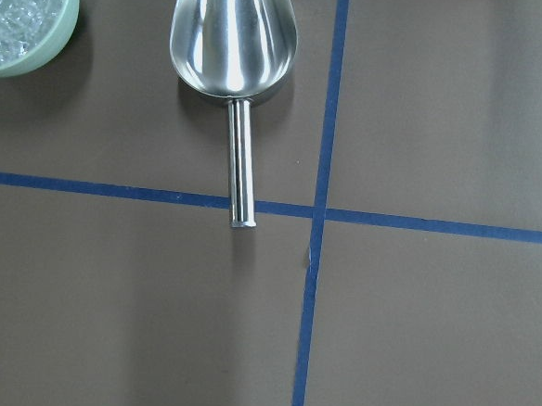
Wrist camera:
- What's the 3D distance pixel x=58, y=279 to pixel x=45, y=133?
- about 12.3 cm
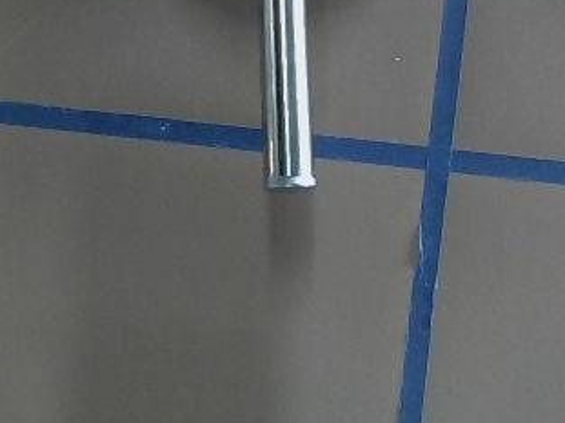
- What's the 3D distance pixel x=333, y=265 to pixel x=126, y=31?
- about 13.4 cm
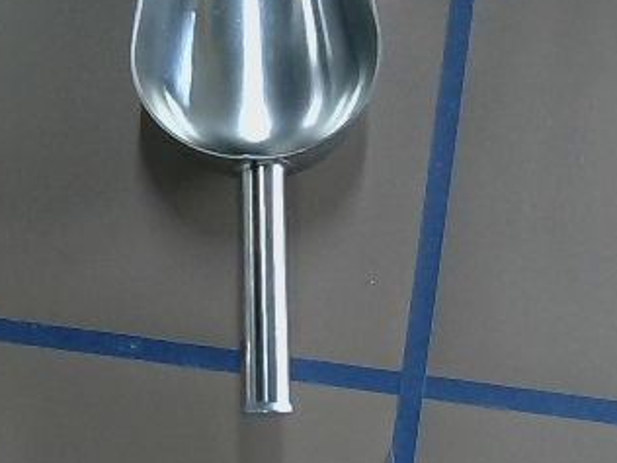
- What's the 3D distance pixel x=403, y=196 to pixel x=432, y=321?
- about 5.5 cm
